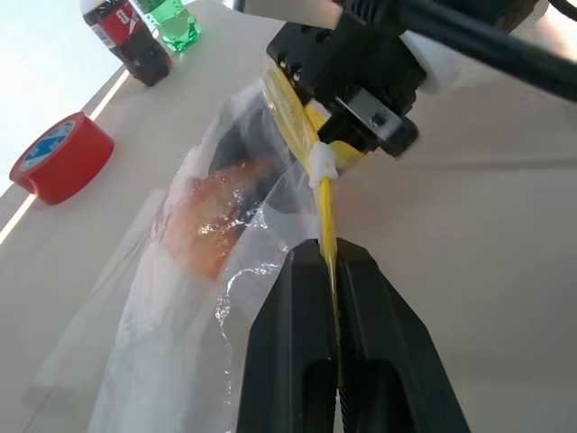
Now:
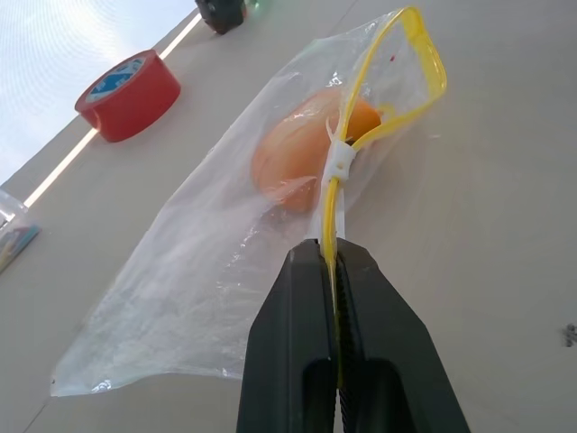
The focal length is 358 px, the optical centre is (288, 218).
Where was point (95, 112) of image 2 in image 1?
[30, 179]
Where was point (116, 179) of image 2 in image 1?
[58, 242]
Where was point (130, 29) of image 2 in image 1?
[64, 85]
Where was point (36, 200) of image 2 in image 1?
out of view
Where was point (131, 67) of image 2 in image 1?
[62, 130]
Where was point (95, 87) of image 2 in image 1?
[28, 154]
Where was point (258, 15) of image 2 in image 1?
[184, 64]
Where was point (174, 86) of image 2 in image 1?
[107, 143]
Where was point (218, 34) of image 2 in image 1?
[147, 87]
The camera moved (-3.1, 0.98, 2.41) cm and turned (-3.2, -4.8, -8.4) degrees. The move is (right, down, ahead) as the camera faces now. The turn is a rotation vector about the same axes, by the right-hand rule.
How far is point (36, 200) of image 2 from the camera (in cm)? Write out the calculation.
In image 1: out of view, so can't triangulate
Estimated depth ≈ 38.4 cm
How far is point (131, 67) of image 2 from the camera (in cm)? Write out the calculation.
In image 1: (62, 130)
Lens distortion: small
With the camera's turn undone = (62, 130) rotated by (3.2, 4.8, 8.4) degrees = (114, 84)
Shift in x = 114 − 131 = -17 px
Pixels from centre = 114 − 288 = -174 px
Depth = (focal length × move right − pixels from centre × move ahead) ÷ shift = (358 × (-3.1) − (-174) × 2.41) ÷ (-17) = (-1109.8 − (-419.34)) ÷ (-17) = -690.46 ÷ (-17) = 40.6 cm
